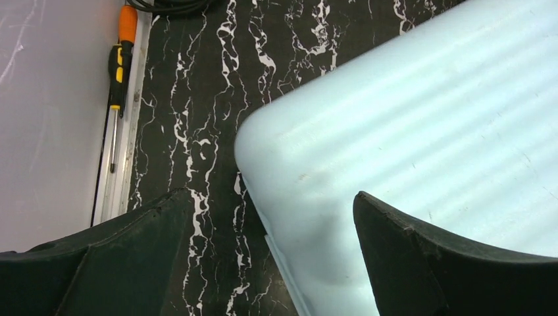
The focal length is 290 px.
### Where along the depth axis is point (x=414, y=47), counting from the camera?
18.3 centimeters

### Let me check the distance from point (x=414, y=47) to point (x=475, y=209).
10.9 centimeters

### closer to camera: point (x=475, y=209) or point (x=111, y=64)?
Point (x=475, y=209)

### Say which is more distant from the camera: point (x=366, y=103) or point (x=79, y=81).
Point (x=79, y=81)

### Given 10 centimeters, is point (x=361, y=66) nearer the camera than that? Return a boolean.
False

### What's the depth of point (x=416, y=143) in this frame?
17.6 centimeters

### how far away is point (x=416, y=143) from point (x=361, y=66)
6.0 centimeters

